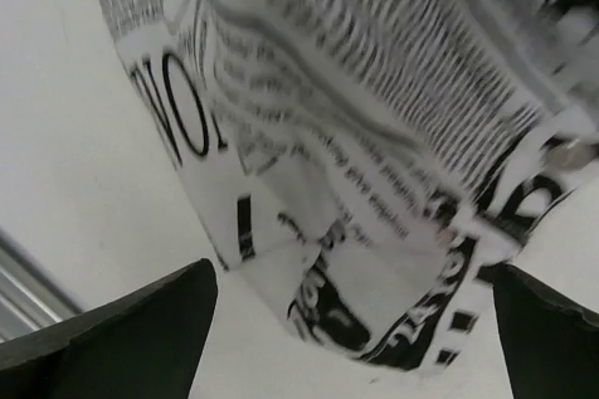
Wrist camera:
[request] sideways move needed to align with the cloth @ [487, 23] in centimeters? Round it.
[reply] Right by 5 centimetres.
